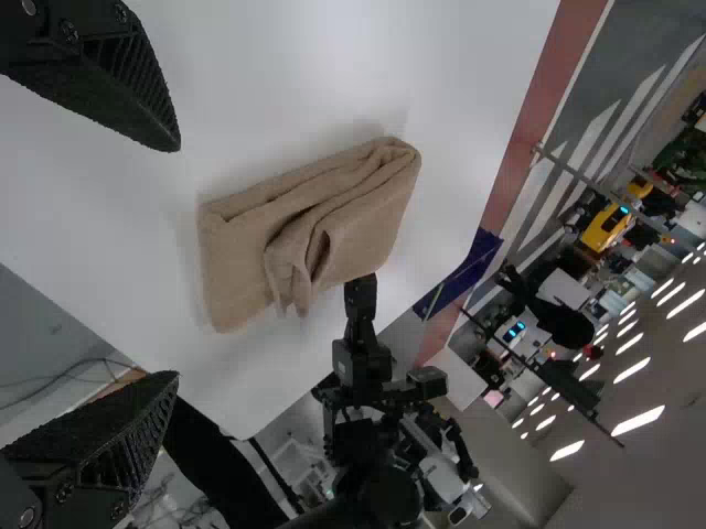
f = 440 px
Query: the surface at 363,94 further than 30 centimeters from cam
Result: Yep.
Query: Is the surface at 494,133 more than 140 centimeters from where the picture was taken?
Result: Nope.
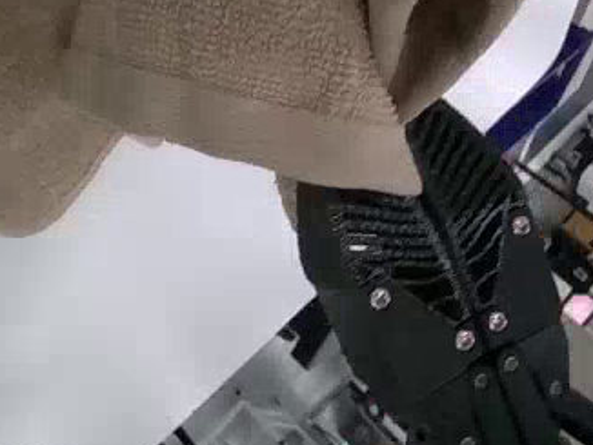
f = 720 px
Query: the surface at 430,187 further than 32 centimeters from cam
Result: Nope.
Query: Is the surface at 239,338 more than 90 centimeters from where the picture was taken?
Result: Nope.
